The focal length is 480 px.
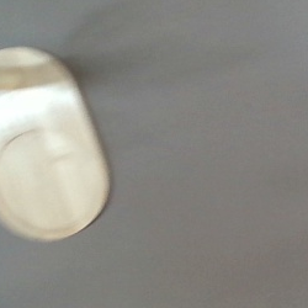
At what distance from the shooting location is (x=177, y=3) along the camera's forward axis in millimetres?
536

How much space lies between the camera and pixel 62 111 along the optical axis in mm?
556

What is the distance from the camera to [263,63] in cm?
53.5

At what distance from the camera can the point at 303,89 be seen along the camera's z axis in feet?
1.75

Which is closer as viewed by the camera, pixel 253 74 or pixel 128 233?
pixel 253 74

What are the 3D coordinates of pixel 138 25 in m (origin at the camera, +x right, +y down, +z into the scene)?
(-0.015, -0.142, 0.544)

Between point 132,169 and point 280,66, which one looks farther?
point 132,169

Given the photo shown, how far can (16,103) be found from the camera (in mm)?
560

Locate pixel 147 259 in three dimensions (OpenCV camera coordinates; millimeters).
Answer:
(-7, 127, 582)

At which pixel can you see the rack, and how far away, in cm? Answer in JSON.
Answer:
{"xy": [32, 158], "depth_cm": 56.7}

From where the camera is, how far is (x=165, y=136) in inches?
21.99

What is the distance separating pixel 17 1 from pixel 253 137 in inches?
11.72

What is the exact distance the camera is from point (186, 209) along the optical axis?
0.57 m

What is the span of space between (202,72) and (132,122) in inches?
3.89

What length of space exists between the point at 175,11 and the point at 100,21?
0.273ft

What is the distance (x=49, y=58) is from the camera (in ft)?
1.80

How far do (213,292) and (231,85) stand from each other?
25.2 cm
